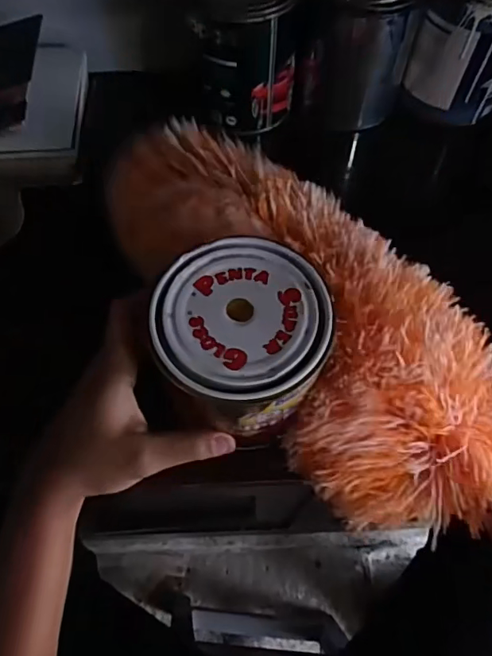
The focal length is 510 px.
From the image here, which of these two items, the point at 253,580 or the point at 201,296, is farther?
the point at 253,580

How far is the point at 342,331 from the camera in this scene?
0.319 m

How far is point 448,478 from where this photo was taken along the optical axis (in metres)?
0.327

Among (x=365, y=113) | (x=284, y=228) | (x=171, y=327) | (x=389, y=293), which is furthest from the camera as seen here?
(x=365, y=113)

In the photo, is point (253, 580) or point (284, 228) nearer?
point (284, 228)

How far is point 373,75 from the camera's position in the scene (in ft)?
1.616

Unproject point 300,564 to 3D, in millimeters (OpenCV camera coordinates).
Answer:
(118, 510, 1124)

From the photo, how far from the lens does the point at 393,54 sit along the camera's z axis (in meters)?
0.467

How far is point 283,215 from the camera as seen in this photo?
1.168ft

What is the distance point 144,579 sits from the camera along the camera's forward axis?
3.586 feet

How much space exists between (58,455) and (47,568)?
0.237 feet

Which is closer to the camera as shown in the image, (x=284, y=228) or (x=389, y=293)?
(x=389, y=293)

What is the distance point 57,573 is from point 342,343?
0.240 meters

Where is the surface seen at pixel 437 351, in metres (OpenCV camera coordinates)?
(0.117, 0.014, 0.314)

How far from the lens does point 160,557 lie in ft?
3.624

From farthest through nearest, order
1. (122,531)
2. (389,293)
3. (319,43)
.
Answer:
(122,531), (319,43), (389,293)

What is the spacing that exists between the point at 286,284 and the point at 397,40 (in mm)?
294

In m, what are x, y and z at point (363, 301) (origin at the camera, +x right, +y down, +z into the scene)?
(0.074, -0.017, 0.320)

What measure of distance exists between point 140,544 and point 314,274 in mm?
937

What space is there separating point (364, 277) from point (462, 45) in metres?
0.283

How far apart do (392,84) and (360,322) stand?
0.318m

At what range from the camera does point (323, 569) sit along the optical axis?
112.2cm

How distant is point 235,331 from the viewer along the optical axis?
0.292m
